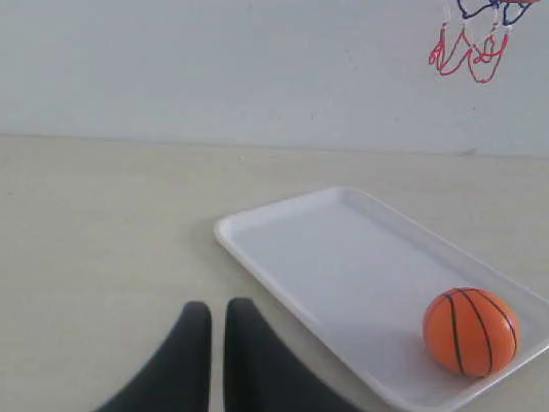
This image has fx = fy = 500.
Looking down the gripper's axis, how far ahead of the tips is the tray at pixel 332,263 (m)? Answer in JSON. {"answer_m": 0.334}
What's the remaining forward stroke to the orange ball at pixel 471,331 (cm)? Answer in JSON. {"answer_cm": 19.2}
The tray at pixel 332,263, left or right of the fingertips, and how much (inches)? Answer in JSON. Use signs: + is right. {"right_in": 4.2}
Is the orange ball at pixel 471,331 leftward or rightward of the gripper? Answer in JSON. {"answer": "right"}
